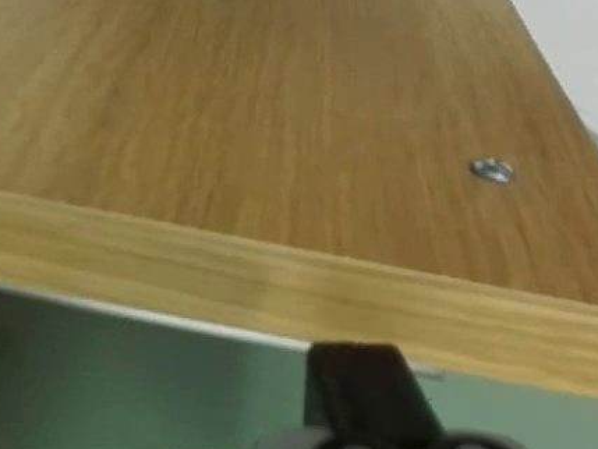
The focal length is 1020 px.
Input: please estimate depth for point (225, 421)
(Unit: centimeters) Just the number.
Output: 35.4
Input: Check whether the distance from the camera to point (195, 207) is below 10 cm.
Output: Nope.
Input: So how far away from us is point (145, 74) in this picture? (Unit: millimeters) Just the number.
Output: 245
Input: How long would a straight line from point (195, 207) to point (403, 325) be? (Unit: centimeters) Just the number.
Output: 4.4
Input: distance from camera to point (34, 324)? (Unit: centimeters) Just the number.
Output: 33.4
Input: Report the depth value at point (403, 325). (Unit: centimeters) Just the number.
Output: 19.1
